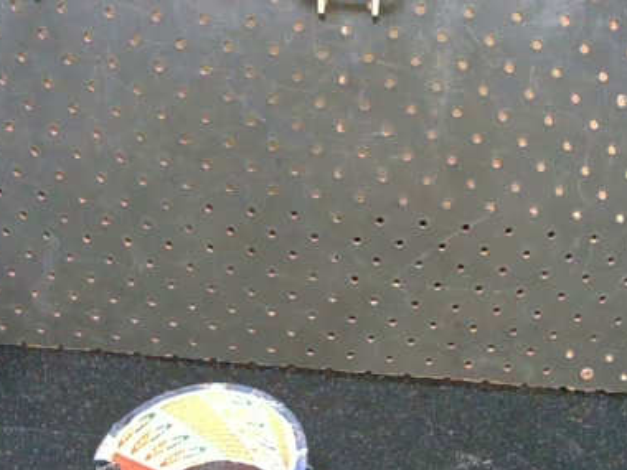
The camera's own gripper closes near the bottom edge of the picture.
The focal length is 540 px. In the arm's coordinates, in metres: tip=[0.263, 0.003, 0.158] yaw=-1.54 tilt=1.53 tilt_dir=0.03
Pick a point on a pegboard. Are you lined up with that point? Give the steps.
Pegboard: pixel (518, 215)
Going straight down, the gripper lands: below the image
Gap right in the image ≈ 0.079 m
Gap up in the image ≈ 0.229 m
Image right, in the arm's axes = (cos(yaw), sin(yaw)) = (cos(-1.54), sin(-1.54)) = (0.031, -1.000)
Image up, in the arm's axes = (-sin(yaw), cos(yaw)) = (1.000, 0.031)
Move = gap right * image right + gap up * image up = 0.079 * (0.031, -1.000) + 0.229 * (1.000, 0.031) = (0.231, -0.072) m
Target = tip + move = (0.263, 0.003) + (0.231, -0.072) = (0.494, -0.069) m
Length of the move = sqrt(0.231^2 + (-0.072)^2) = 0.242 m
Lined up (within 0.02 m)? 0.242 >= 0.02, so no
